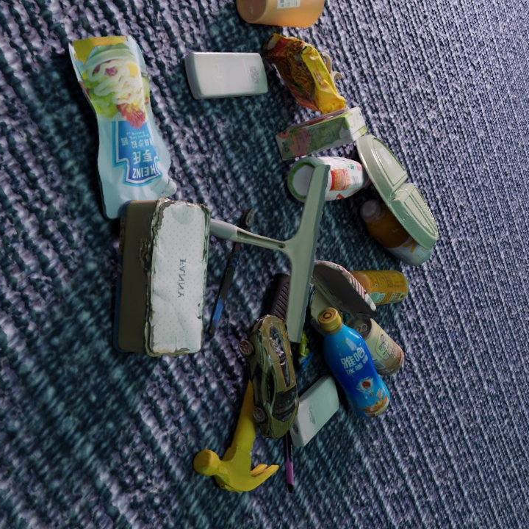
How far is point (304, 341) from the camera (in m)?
0.939
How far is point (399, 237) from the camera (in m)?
1.149
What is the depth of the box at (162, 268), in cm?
73.5
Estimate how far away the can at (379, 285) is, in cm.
111.8
